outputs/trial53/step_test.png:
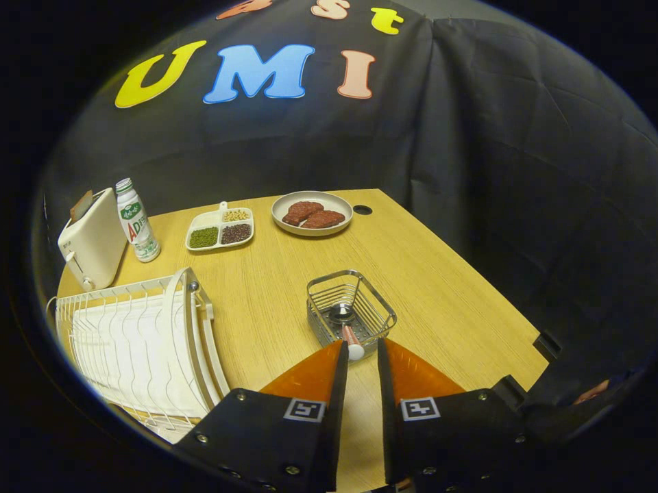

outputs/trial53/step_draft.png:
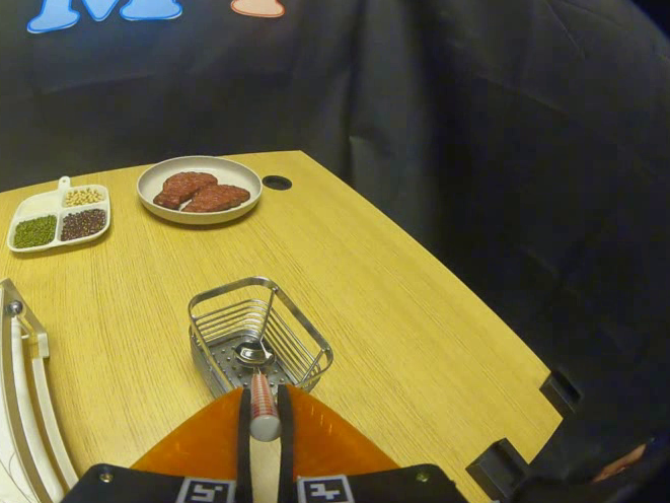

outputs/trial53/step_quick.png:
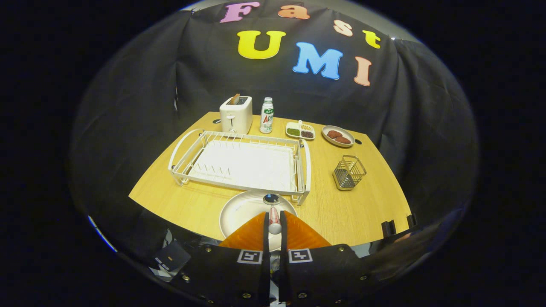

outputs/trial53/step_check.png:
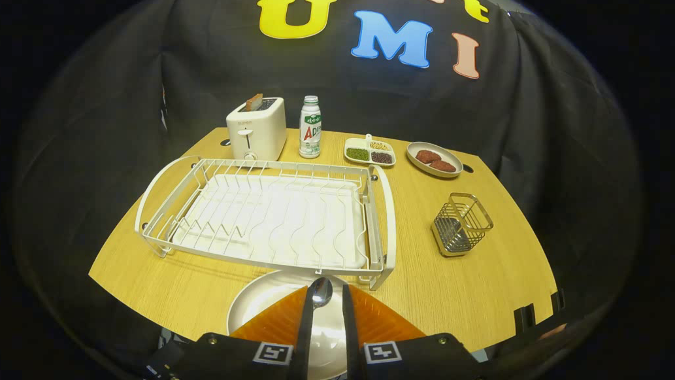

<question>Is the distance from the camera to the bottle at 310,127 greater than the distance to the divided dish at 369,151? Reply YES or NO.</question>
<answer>NO.</answer>
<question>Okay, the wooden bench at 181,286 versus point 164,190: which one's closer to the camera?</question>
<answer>The wooden bench at 181,286 is the nearer one.</answer>
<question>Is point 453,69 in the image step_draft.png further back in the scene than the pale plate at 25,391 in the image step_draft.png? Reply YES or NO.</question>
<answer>YES.</answer>
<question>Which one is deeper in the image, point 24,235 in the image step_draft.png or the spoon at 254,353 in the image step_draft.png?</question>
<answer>Point 24,235 in the image step_draft.png is deeper.</answer>
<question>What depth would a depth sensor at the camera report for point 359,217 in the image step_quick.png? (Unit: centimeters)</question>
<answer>The depth is 34.2 centimetres.</answer>
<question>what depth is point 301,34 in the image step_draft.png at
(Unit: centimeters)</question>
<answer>It's 71.7 centimetres away.</answer>
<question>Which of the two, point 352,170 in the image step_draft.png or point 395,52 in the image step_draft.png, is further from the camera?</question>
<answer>Point 352,170 in the image step_draft.png is deeper.</answer>
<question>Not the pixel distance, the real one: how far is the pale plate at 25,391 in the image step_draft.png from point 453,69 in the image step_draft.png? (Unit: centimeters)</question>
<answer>Around 102.1 centimetres, point to point.</answer>
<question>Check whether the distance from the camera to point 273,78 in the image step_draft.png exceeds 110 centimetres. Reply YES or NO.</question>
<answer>NO.</answer>
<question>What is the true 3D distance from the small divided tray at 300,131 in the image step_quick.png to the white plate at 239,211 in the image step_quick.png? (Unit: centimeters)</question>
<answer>It comes to 55.0 centimetres.</answer>
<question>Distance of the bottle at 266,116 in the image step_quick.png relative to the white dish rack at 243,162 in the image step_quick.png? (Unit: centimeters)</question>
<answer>Looks like 26.5 centimetres.</answer>
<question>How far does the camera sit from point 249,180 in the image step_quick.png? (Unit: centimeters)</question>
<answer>I'd estimate 43.5 centimetres.</answer>
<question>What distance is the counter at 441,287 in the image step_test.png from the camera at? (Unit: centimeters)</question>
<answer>It's 37.6 centimetres away.</answer>
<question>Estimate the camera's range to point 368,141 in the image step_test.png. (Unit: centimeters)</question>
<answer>Estimated at 82.0 centimetres.</answer>
